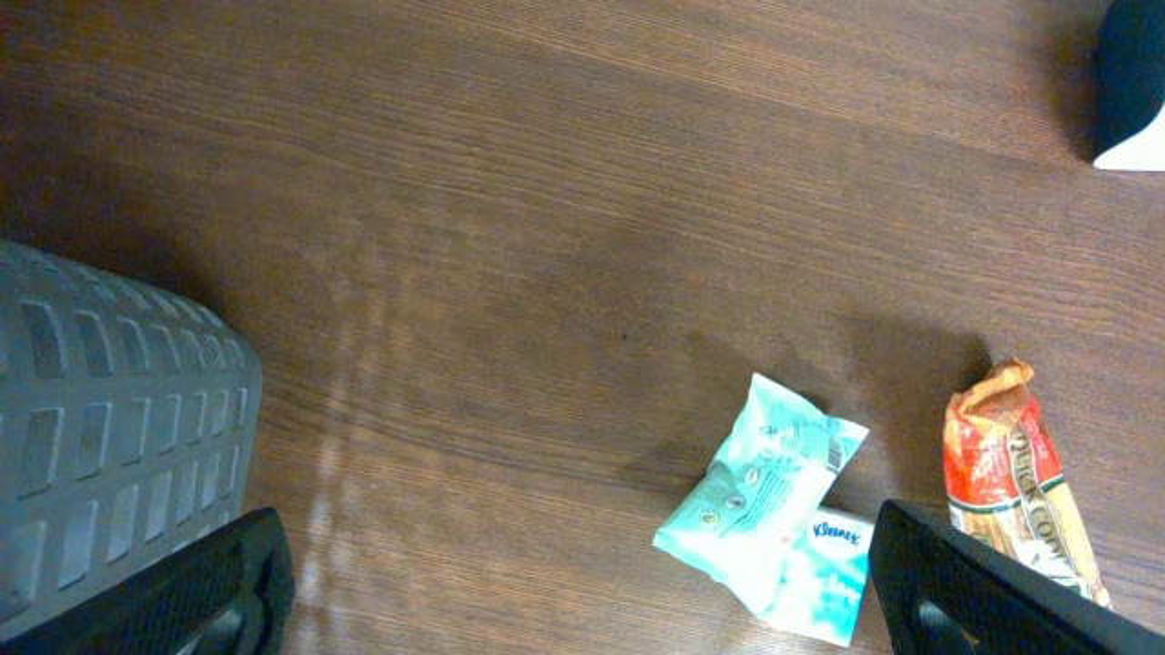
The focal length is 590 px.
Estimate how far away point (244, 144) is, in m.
0.373
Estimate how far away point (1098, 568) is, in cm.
38.8
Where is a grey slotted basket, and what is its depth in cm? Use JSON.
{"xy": [131, 379], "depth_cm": 22.4}
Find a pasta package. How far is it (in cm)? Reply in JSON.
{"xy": [1009, 493], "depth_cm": 35.1}
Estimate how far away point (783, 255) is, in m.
0.389
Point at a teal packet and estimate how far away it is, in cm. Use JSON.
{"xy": [730, 530], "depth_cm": 33.7}
